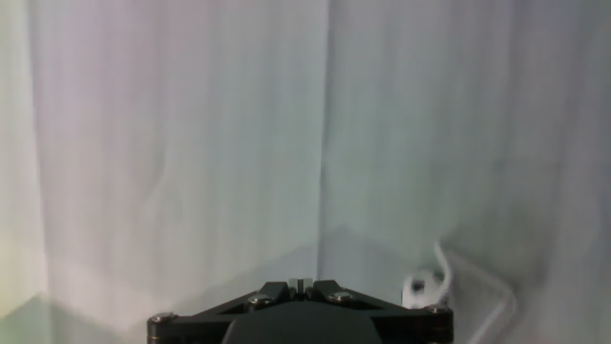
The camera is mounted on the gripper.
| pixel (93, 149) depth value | 33 centimetres |
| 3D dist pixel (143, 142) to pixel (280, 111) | 11 centimetres |
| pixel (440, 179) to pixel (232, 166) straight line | 15 centimetres |
